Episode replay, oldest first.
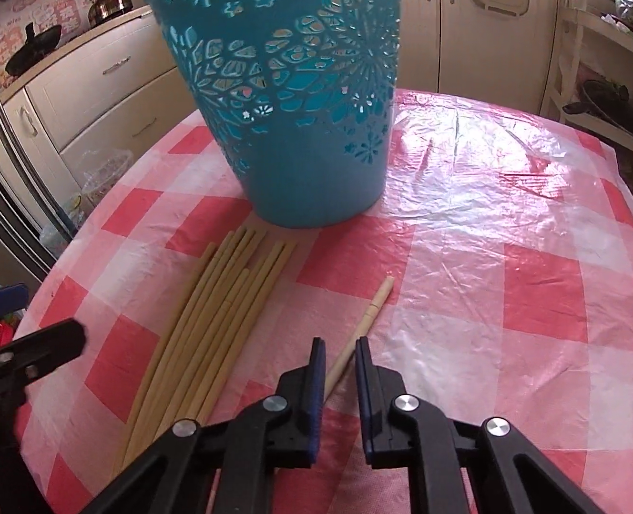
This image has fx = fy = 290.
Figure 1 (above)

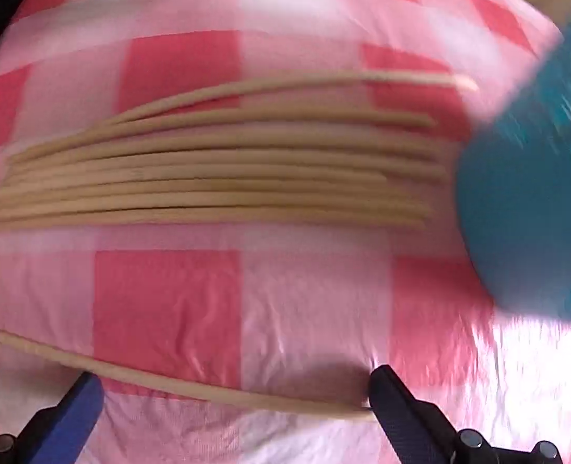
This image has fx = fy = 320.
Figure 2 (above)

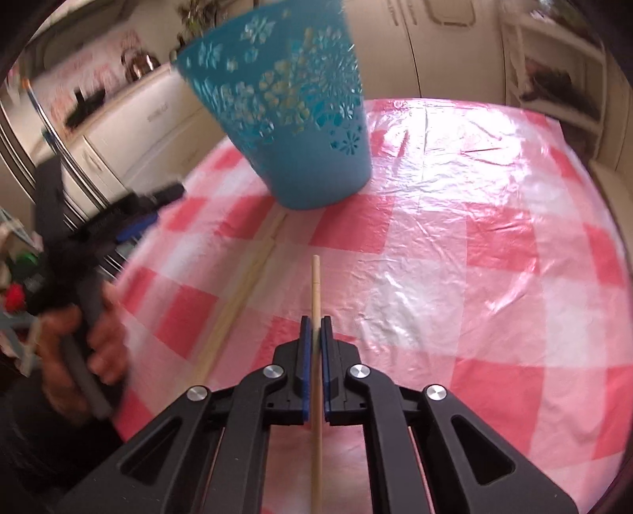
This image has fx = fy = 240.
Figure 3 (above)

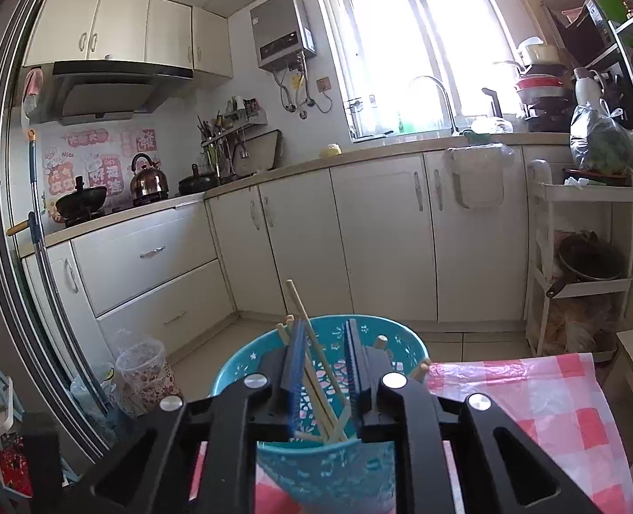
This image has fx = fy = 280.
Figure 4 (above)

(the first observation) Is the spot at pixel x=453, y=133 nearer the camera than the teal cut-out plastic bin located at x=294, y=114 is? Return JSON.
{"result": false}
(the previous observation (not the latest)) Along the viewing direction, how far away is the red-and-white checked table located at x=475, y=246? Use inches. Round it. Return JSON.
{"result_in": 5}
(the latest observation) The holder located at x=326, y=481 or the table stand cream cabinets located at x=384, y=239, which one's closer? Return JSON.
{"result": "holder"}
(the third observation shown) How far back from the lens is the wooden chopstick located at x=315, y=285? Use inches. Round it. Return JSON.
{"result_in": 6}
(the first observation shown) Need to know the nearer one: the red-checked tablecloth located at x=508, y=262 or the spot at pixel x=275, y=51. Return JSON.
{"result": "spot at pixel x=275, y=51"}
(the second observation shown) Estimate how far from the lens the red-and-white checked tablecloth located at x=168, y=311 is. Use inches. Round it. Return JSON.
{"result_in": 4}
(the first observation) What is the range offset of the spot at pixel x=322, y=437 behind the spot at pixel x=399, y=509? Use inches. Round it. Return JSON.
{"result_in": 1}
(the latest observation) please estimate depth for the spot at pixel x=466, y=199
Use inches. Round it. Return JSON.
{"result_in": 30}
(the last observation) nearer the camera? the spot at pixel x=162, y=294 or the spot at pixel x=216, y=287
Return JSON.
{"result": "spot at pixel x=162, y=294"}
